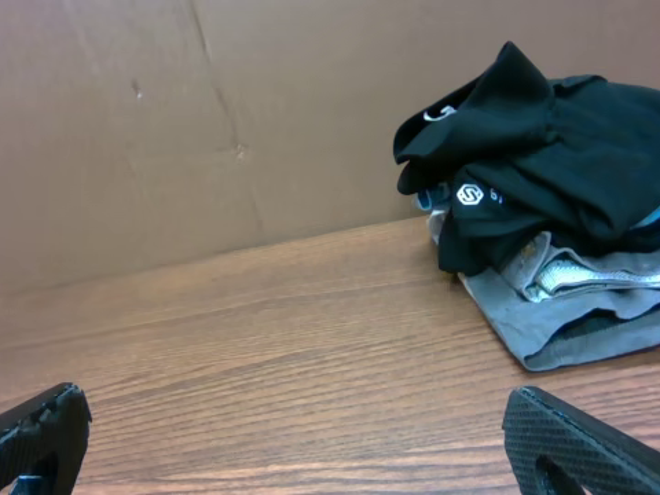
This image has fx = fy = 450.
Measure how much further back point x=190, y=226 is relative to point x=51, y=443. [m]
approximately 0.559 m
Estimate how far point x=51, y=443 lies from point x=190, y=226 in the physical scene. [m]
approximately 0.584 m
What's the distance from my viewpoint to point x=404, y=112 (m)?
approximately 0.581 m
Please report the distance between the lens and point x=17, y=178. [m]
approximately 0.587 m
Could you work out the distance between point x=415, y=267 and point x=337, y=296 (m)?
approximately 0.097 m
